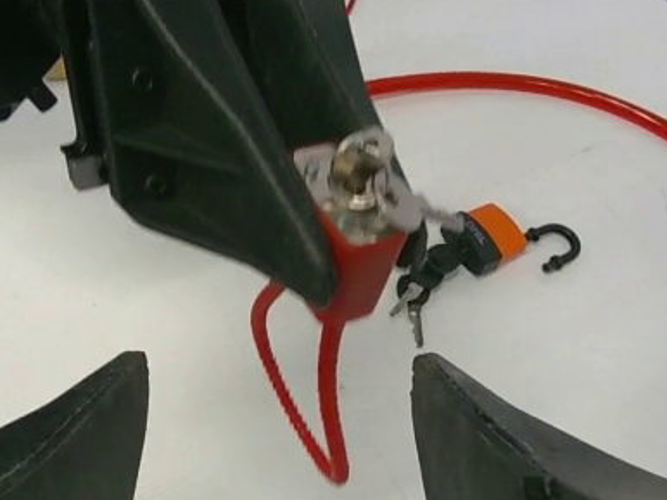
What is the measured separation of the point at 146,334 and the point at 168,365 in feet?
0.09

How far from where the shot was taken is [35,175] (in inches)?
20.13

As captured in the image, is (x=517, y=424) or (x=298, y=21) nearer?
(x=517, y=424)

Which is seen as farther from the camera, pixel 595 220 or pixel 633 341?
pixel 595 220

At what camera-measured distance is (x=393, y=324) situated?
44.6cm

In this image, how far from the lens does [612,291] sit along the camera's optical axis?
0.47 m

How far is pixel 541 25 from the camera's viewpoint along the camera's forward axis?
0.64 m

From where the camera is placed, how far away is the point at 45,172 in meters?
0.51

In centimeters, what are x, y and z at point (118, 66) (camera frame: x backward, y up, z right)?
(-17.4, 4.7, -5.6)

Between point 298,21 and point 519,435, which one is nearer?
point 519,435

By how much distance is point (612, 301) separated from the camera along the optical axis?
1.524 feet

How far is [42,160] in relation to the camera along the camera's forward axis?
20.53 inches

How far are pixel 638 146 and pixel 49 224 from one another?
45.7cm

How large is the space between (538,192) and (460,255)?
0.10 m

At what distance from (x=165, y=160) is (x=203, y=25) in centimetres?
4.5

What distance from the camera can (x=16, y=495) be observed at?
0.07 metres

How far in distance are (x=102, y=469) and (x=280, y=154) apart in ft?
0.25

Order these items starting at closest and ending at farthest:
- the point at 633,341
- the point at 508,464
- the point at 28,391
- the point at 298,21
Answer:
the point at 508,464 → the point at 298,21 → the point at 28,391 → the point at 633,341

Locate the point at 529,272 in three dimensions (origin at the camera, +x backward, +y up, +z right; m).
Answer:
(-0.475, -0.016, 0.134)

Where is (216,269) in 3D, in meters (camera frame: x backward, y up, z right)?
(-0.466, -0.013, -0.081)

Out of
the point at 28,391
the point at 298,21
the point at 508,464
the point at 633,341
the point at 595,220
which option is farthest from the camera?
the point at 595,220

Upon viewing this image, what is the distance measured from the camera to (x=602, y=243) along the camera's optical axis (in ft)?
1.62

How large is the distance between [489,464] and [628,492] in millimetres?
22
